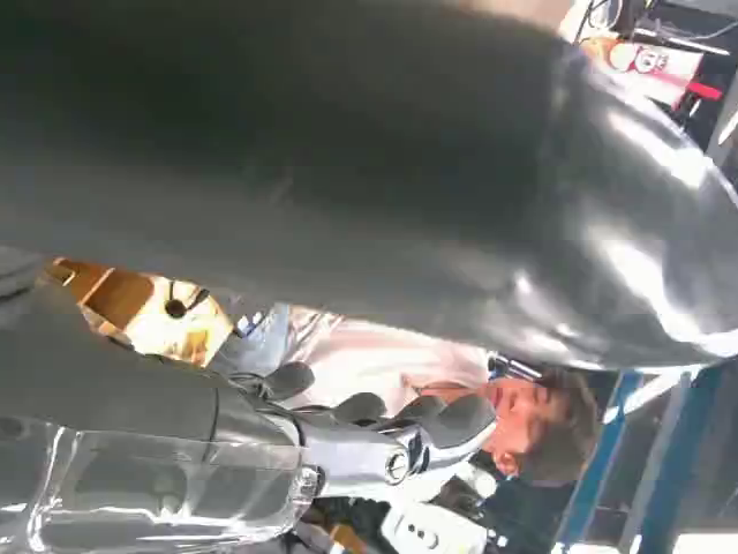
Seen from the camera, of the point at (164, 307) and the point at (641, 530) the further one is the point at (641, 530).
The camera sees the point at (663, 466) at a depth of 3.8m.
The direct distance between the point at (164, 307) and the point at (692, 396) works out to 4.4m.
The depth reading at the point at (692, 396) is 3.9m.
